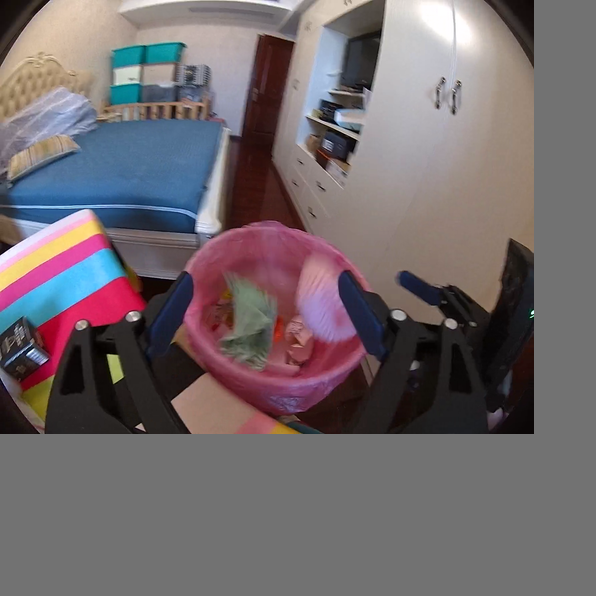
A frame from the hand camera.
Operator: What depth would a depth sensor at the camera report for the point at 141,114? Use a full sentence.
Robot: Measured from the camera, the point at 141,114 is 241.2 cm away.
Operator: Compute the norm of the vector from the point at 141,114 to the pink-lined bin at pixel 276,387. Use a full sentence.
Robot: The vector from the point at 141,114 to the pink-lined bin at pixel 276,387 has a length of 345.7 cm.
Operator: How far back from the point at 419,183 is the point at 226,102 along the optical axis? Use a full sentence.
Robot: How much farther the point at 226,102 is than the point at 419,183 from the camera: 276.6 cm.
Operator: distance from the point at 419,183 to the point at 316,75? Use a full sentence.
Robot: The point at 419,183 and the point at 316,75 are 155.2 cm apart.
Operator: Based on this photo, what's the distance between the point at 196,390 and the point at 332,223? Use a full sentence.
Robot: Taking depth into account, the point at 196,390 and the point at 332,223 are 114.2 cm apart.
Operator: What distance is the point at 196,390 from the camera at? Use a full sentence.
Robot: The point at 196,390 has a depth from the camera of 12.8 cm.
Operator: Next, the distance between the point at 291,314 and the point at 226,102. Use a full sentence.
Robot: The direct distance between the point at 291,314 and the point at 226,102 works out to 387.8 cm.
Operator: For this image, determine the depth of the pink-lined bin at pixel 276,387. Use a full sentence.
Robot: From the viewpoint of this photo, the pink-lined bin at pixel 276,387 is 12.6 cm away.
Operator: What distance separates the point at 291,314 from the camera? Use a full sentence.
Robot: From the viewpoint of this photo, the point at 291,314 is 34.3 cm away.
